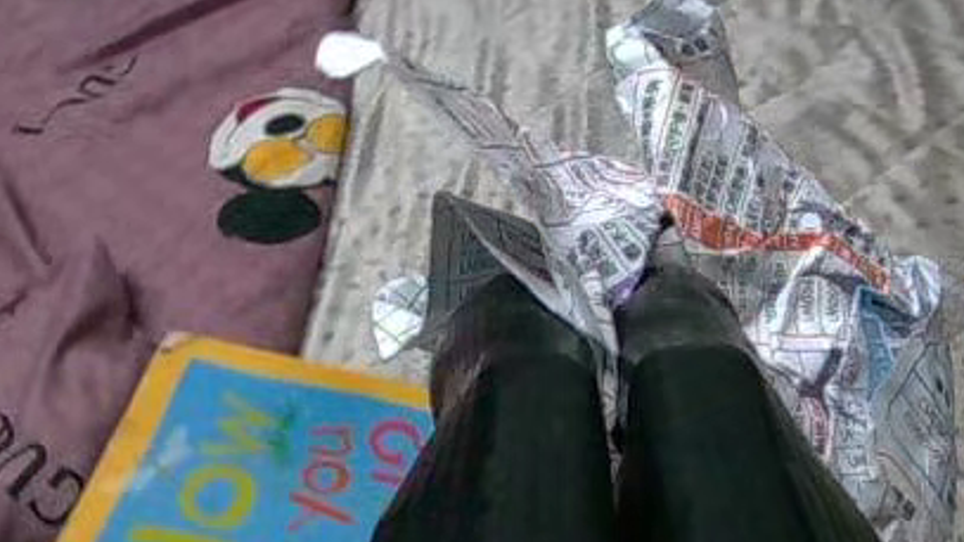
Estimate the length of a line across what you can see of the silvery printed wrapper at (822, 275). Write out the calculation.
Actual size ≈ 7.2 cm
Opposite edges: (645, 8), (953, 474)
Size in the image = √((953 − 645)² + (474 − 8)²) = 559 px
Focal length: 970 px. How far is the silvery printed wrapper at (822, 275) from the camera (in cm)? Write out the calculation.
Distance from the camera = focal length × actual size / size in the image = 970 × 7.2 / 559 = 12.5 cm
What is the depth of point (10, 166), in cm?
59.6
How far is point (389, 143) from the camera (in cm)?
62.3
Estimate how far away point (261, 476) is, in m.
0.430
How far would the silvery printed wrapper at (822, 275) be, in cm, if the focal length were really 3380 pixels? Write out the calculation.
Distance from the camera = focal length × actual size / size in the image = 3380 × 7.2 / 559 = 43.5 cm
